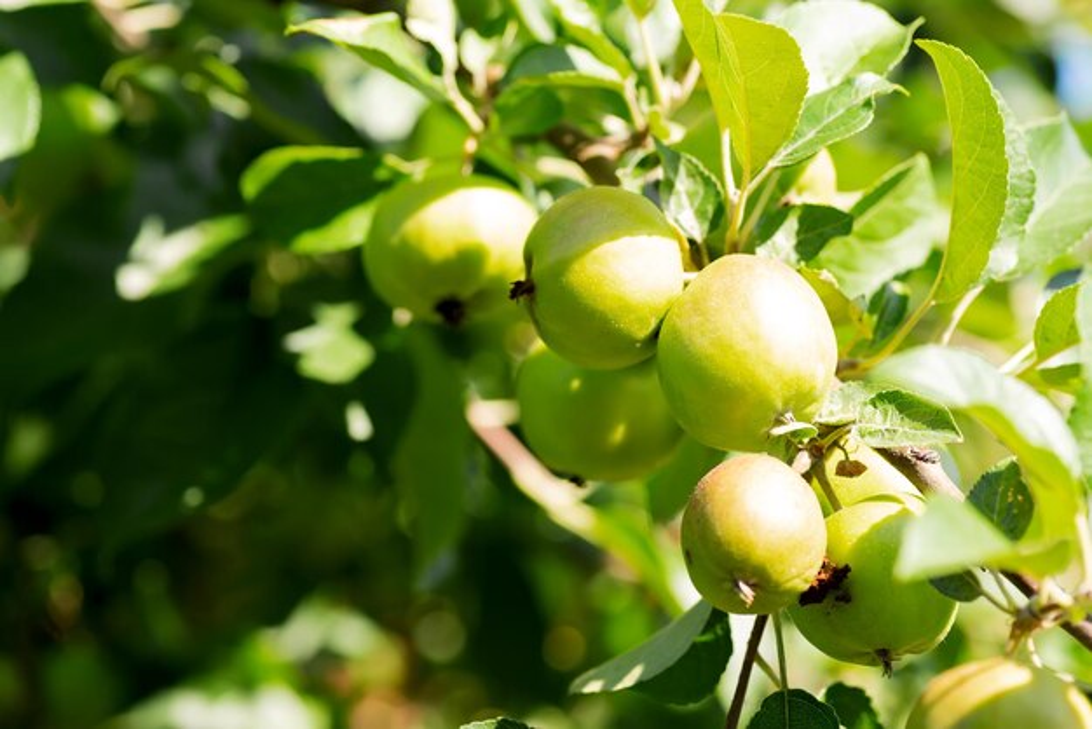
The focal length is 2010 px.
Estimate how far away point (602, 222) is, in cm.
57.0
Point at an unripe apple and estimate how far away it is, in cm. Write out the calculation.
Pixel: (745, 353)
Edge pixels: (712, 447), (778, 262)
Size in pixels = √((778 - 712)² + (447 - 262)²) = 196 px
Real size ≈ 5.3 cm
Distance from the camera = focal length · real size / size in pixels = 2010 · 5.3 / 196 = 54.4 cm
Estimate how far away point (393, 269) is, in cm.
65.5
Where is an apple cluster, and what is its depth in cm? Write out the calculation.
Pixel: (670, 388)
Edge pixels: (409, 183), (942, 633)
Size in pixels = √((942 - 409)² + (633 - 183)²) = 698 px
Real size ≈ 19.4 cm
Distance from the camera = focal length · real size / size in pixels = 2010 · 19.4 / 698 = 55.9 cm
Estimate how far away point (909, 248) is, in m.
0.67
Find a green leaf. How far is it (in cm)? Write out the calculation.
Pixel: (970, 170)
Edge pixels: (960, 51), (974, 285)
Size in pixels = √((974 - 960)² + (285 - 51)²) = 234 px
Real size ≈ 6.7 cm
Distance from the camera = focal length · real size / size in pixels = 2010 · 6.7 / 234 = 57.6 cm
